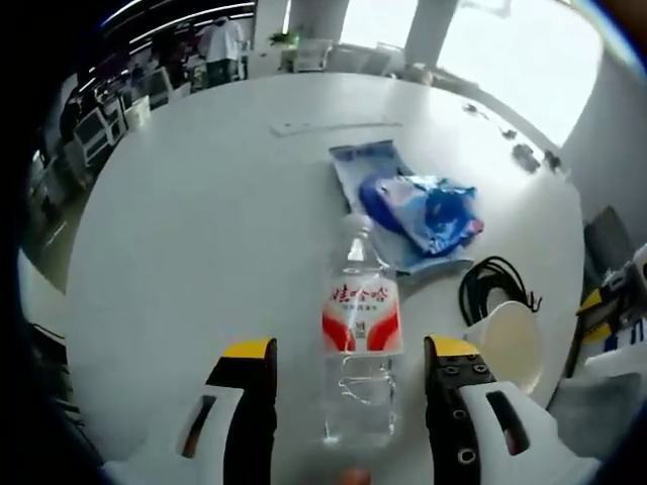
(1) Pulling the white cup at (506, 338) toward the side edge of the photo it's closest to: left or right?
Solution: right
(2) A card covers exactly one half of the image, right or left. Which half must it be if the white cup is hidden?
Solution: right
